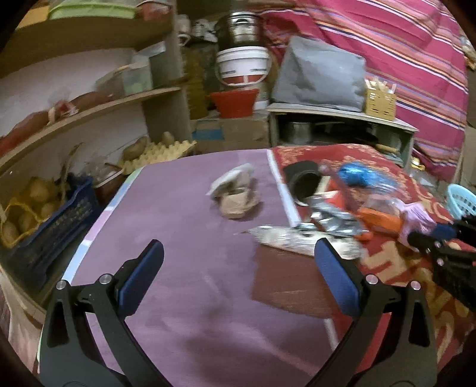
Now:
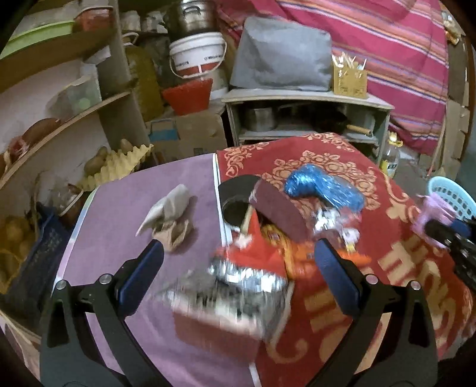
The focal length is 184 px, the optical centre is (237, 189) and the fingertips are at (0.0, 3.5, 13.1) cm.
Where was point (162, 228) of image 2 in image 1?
[236, 192]
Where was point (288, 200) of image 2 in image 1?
[343, 184]
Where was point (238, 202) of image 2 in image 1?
[309, 175]
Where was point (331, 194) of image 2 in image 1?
[375, 182]
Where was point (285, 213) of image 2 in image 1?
[344, 192]
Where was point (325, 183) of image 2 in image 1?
[370, 174]
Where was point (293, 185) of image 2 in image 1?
[344, 175]
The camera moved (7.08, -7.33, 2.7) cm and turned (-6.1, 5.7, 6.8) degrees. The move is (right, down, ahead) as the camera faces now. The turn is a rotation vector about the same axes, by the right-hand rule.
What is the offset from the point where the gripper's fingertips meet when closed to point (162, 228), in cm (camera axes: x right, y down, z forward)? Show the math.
Match in image 1: (236, 192)
Lens distortion: too large to triangulate
Depth by eye ≈ 22.7 cm
Right of the camera ≈ -10.0 cm
Down from the camera ≈ 5.2 cm
From the fingertips = (right, down, depth) - fingertips = (-10.0, 5.2, 22.7) - (0.0, 3.5, 13.1) = (-10.0, 1.7, 9.6) cm
Is that point where the fingertips would close? no
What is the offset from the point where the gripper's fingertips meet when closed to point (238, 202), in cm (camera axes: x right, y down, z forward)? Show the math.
Match in image 1: (309, 175)
Lens distortion: small
Corrected for the turn = (309, 175) rotated by (6.1, -5.7, -6.8) degrees = (286, 149)
Disparity in y = 149 - 202 = -53 px
Pixels from centre = 149 - 189 = -40 px
Depth = (focal length × move down - pixels from centre × move ahead) / disparity = (184 × (-7.33) - (-40) × 2.7) / (-53) = (-1348.72 - (-108)) / (-53) = -1240.72 / (-53) = 23.4 cm
Right of the camera = (x - centre x) × depth / focal length = (238 - 237) × 23.4 / 184 = 0.1 cm
Down from the camera = (y - centre y) × depth / focal length = (202 - 189) × 23.4 / 184 = 1.7 cm
From the fingertips = (right, down, depth) - fingertips = (0.1, 1.7, 23.4) - (0.0, 3.5, 13.1) = (0.1, -1.8, 10.3) cm
Is that point where the fingertips would close? no
